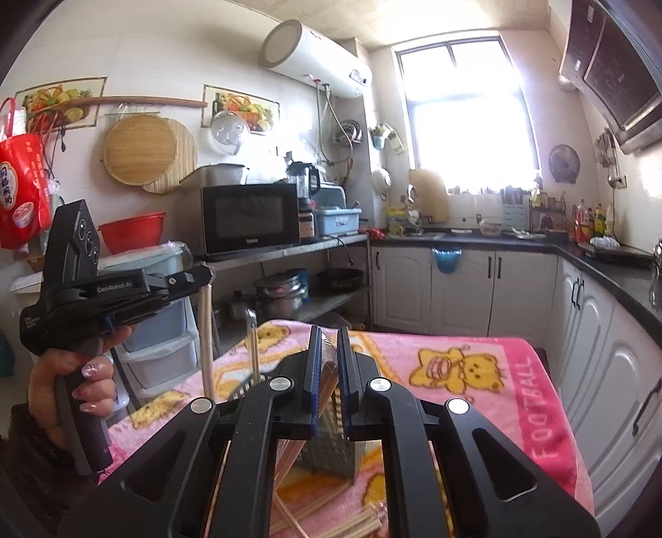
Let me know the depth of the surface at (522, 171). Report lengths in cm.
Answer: Depth: 145.7cm.
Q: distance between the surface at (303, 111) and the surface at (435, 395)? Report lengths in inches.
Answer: They're about 76.0in apart.
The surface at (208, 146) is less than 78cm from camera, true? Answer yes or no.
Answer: no
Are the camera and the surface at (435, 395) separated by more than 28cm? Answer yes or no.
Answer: yes
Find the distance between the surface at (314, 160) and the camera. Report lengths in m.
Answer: Maybe 1.790m.
